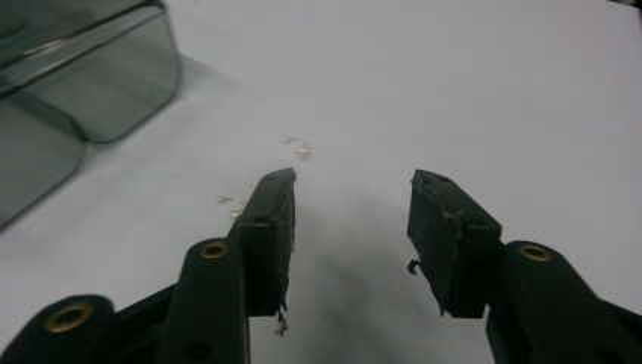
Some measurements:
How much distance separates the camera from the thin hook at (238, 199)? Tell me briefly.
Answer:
From the viewpoint of this photo, the thin hook at (238, 199) is 0.144 m away.
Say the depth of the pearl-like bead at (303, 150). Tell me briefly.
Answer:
Seen from the camera, the pearl-like bead at (303, 150) lies at a depth of 0.164 m.
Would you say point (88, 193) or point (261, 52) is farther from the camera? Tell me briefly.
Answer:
Given point (88, 193) and point (261, 52), the farther one from the lens is point (261, 52).
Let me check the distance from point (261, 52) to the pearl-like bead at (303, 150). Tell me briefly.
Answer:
The pearl-like bead at (303, 150) lies at a distance from point (261, 52) of about 0.089 m.
